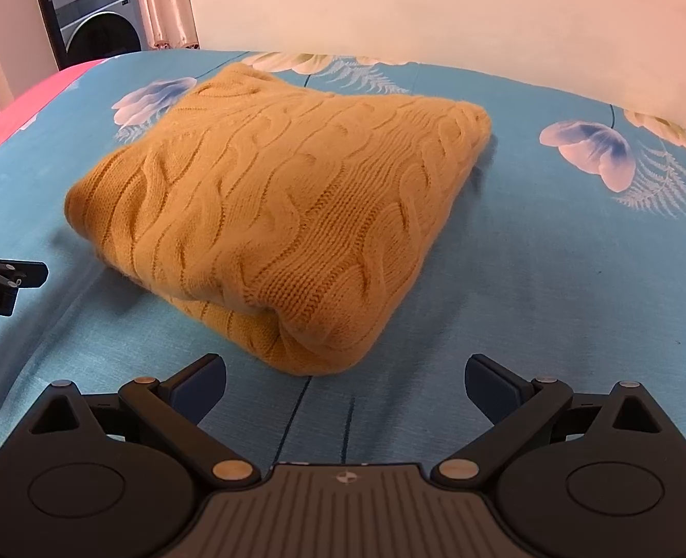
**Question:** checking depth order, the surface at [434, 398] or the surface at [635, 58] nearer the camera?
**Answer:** surface at [434, 398]

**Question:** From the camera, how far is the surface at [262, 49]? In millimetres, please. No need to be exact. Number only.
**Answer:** 547

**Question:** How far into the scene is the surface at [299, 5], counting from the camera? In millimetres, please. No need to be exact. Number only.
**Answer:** 467

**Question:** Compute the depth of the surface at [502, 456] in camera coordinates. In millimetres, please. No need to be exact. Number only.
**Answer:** 60

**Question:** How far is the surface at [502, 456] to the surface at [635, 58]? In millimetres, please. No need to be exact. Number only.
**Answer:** 584

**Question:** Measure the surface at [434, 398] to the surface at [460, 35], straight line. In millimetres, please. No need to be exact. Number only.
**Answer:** 477

